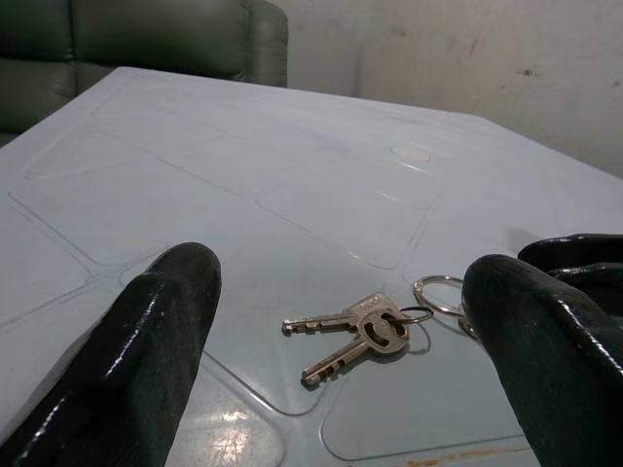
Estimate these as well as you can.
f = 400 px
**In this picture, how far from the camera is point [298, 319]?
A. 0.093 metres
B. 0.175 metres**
B. 0.175 metres

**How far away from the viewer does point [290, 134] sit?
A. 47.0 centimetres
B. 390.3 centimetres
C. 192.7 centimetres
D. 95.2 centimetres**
A. 47.0 centimetres

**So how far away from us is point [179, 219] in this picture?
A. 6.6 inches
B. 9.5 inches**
B. 9.5 inches

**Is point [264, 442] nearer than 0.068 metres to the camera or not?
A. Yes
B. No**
B. No

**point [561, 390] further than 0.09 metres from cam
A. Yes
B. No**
B. No

